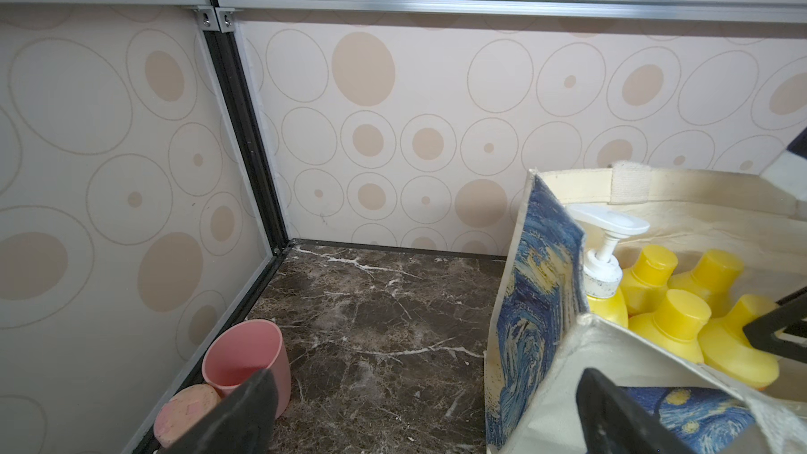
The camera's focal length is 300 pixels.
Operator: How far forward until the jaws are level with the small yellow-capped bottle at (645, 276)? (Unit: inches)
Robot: about 6.1 in
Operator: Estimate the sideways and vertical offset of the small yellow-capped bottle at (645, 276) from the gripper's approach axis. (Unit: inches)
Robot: 7.8 in right / 3.1 in down
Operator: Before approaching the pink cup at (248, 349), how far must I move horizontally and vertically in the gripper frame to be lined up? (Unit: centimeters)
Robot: 21.4 cm left / 21.1 cm down
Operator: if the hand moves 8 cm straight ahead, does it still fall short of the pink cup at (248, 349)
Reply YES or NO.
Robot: YES
